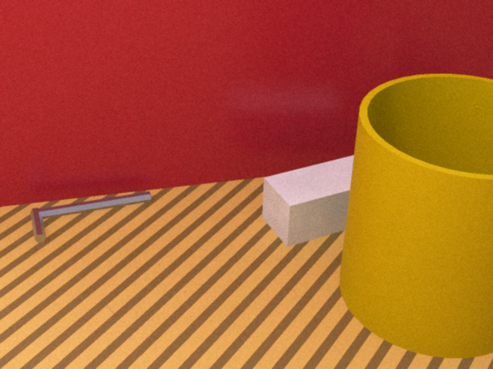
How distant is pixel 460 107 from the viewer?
1.078 ft

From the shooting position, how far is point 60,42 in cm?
34.2

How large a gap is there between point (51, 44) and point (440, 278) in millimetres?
195

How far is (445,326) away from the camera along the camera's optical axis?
0.963 ft

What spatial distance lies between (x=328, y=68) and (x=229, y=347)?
153 mm

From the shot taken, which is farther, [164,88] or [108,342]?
[164,88]

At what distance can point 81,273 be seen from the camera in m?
0.34

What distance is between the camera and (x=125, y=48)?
1.151 feet

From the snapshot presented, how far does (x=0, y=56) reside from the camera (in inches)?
13.34

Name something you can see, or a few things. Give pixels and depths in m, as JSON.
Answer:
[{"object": "mug", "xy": [423, 216], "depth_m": 0.271}]

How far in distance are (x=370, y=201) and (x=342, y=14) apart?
0.12 m

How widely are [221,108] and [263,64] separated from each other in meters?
0.03

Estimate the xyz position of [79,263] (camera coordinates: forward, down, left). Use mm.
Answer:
(346, 36, 75)

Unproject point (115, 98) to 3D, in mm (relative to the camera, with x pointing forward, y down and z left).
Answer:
(363, -41, 62)

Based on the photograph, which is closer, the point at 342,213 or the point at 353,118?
the point at 342,213

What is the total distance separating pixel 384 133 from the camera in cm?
32.6

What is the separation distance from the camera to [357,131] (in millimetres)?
295

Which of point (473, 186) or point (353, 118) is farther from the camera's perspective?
point (353, 118)
